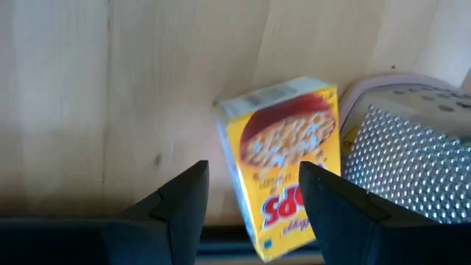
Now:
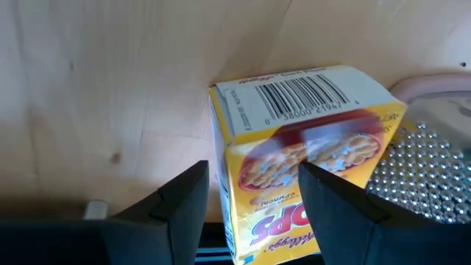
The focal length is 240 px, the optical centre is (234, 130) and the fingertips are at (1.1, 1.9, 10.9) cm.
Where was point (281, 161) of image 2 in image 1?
[270, 141]
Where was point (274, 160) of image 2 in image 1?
[264, 140]
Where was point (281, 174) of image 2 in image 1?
[273, 154]
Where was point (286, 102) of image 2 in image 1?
[260, 99]
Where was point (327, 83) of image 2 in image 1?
[288, 86]
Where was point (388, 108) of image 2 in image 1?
[326, 90]
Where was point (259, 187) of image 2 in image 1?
[258, 164]
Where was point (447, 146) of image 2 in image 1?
[399, 120]
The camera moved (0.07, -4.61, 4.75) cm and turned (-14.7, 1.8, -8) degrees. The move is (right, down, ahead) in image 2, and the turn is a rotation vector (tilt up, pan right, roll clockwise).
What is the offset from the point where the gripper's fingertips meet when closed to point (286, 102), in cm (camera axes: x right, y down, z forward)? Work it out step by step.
Same point in image 1: (260, 99)
Lens distortion: small
Without the rotation = (260, 99) rotated by (14.7, -1.8, 8) degrees = (263, 37)
Disparity in y = 37 - 102 = -65 px
Pixels from centre = 37 - 130 = -93 px
Depth = (focal length × move down - pixels from centre × move ahead) / disparity = (240 × (-4.61) - (-93) × 4.75) / (-65) = (-1106.4 - (-441.75)) / (-65) = -664.65 / (-65) = 10.2 cm
Right of the camera = (x - centre x) × depth / focal length = (286 - 234) × 10.2 / 240 = 2.2 cm
Down from the camera = (y - centre y) × depth / focal length = (102 - 130) × 10.2 / 240 = -1.2 cm
From the fingertips = (right, down, depth) - fingertips = (2.2, -1.2, 10.2) - (1.1, 1.9, 10.9) = (1.1, -3.1, -0.7) cm
Between the fingers? no
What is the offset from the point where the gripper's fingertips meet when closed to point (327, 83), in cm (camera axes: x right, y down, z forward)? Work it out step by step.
Same point in image 1: (288, 86)
Lens distortion: small
Without the rotation = (288, 86) rotated by (14.7, -1.8, 8) degrees = (295, 27)
Disparity in y = 27 - 83 = -56 px
Pixels from centre = 27 - 130 = -103 px
Depth = (focal length × move down - pixels from centre × move ahead) / disparity = (240 × (-4.61) - (-103) × 4.75) / (-56) = (-1106.4 - (-489.25)) / (-56) = -617.15 / (-56) = 11.0 cm
Right of the camera = (x - centre x) × depth / focal length = (327 - 234) × 11.0 / 240 = 4.3 cm
Down from the camera = (y - centre y) × depth / focal length = (83 - 130) × 11.0 / 240 = -2.2 cm
From the fingertips = (right, down, depth) - fingertips = (4.3, -2.2, 11.0) - (1.1, 1.9, 10.9) = (3.2, -4.1, 0.1) cm
Between the fingers? no
